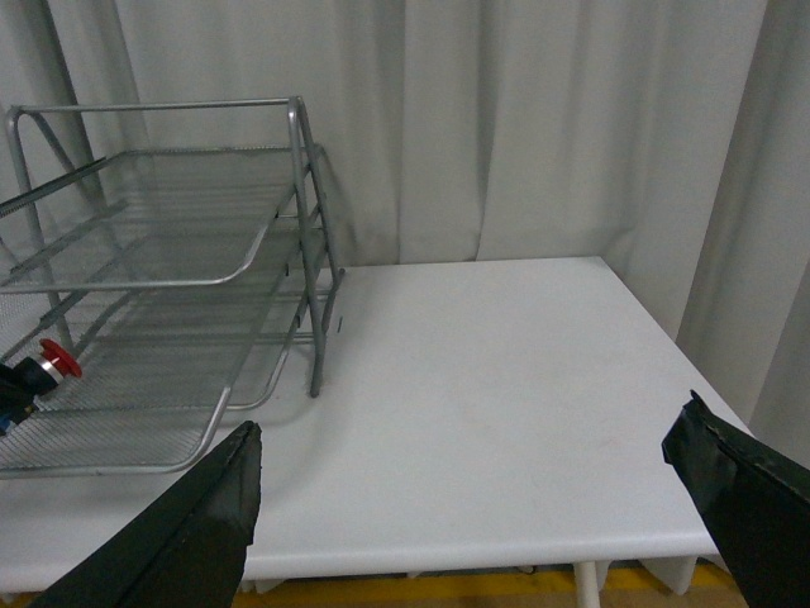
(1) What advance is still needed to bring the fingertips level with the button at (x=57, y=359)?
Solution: approximately 23.2 centimeters
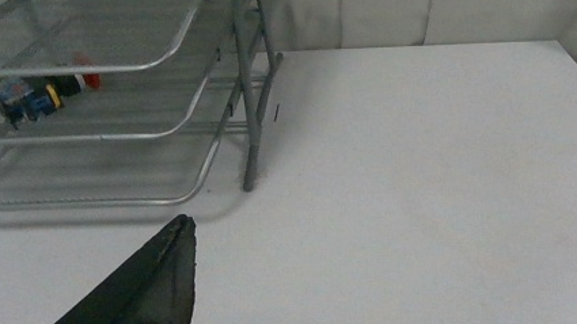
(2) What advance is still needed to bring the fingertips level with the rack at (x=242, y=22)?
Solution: approximately 40.5 centimeters
